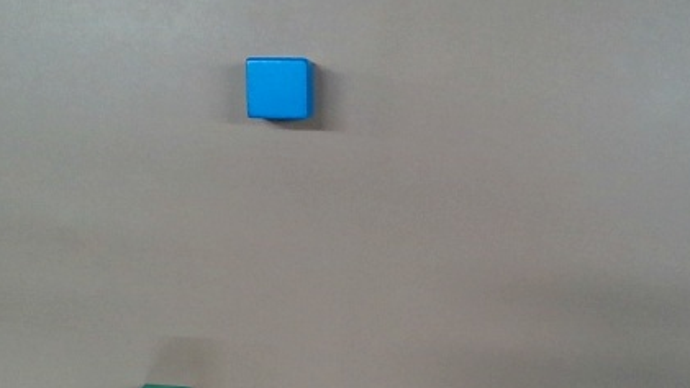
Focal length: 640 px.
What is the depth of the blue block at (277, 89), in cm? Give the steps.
Real size ≈ 5.6 cm
Edge pixels: (246, 89), (313, 89)
Size in pixels = 313 - 246 = 67 px
Distance from the camera = focal length × real size / size in pixels = 640 × 5.6 / 67 = 53.5 cm
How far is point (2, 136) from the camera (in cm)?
58.5
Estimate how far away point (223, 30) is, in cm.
55.8
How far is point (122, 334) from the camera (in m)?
0.623
